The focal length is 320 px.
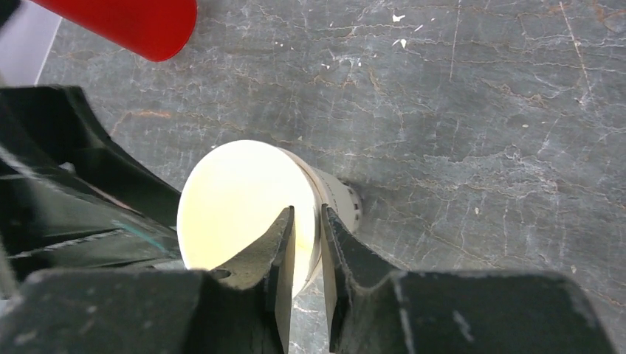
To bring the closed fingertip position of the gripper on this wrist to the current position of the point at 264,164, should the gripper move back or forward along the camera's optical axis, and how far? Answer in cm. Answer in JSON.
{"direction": "forward", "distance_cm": 2.2}

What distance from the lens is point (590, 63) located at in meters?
0.232

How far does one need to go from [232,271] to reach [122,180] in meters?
0.178

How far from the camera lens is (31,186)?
0.155 meters

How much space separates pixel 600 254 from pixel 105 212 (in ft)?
1.039

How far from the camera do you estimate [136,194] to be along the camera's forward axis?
22.1cm

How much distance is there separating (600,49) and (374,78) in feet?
0.538

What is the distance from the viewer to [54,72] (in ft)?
1.595

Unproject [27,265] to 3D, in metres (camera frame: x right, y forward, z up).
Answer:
(-0.143, 0.160, -0.044)

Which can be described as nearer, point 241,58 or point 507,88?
point 507,88

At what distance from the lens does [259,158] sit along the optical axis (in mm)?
171

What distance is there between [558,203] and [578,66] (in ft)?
0.337

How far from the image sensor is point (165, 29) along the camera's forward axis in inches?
14.20

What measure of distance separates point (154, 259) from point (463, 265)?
0.223 m

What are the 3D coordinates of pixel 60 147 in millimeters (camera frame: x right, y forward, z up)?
(-158, 199, 20)

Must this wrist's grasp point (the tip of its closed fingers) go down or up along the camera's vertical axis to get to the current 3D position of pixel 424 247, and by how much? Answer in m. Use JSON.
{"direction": "down", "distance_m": 0.041}

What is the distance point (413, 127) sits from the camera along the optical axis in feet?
0.904

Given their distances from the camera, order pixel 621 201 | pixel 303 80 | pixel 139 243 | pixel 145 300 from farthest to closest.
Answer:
pixel 303 80 > pixel 621 201 > pixel 139 243 > pixel 145 300

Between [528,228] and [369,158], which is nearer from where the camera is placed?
[528,228]

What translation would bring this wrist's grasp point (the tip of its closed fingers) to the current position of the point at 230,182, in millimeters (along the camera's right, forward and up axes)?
(-44, 32, 14)

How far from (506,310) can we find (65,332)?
4.3cm

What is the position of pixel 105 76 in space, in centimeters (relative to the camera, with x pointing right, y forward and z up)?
(-28.6, 43.9, 14.1)

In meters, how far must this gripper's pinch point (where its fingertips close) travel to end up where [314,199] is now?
0.011

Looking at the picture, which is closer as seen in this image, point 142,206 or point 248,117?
point 142,206

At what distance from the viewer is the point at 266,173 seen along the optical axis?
0.571 ft

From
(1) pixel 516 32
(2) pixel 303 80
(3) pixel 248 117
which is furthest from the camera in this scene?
(3) pixel 248 117

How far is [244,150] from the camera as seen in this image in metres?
0.172
